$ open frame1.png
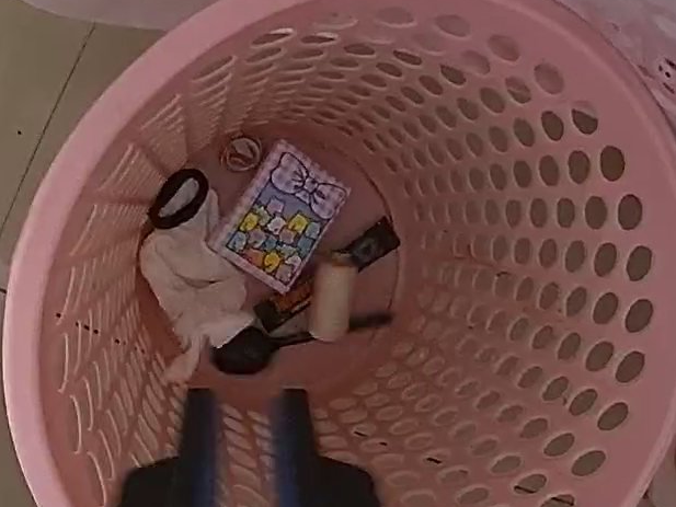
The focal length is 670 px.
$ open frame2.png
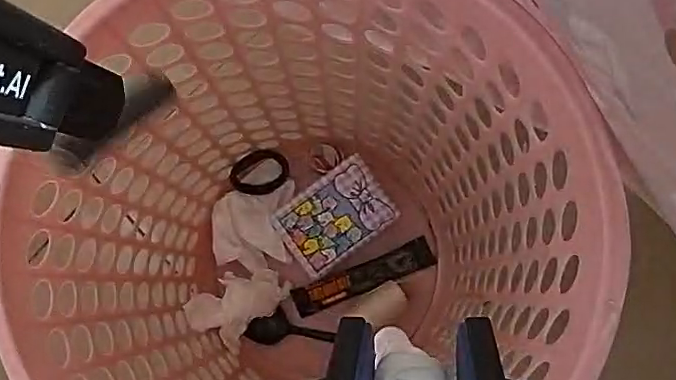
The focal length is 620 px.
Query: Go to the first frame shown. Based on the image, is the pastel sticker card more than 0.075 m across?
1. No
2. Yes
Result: 1
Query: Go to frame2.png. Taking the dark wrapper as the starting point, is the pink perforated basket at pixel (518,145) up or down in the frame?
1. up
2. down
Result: 1
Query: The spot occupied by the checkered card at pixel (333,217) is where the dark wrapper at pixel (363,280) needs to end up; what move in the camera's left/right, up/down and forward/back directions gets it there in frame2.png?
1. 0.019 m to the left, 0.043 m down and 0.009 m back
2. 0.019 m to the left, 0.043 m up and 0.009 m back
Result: 2
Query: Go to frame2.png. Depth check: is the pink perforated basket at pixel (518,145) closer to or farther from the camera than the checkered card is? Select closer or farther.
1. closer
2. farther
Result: 1
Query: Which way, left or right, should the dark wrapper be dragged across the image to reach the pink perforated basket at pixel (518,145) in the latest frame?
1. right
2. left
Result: 1
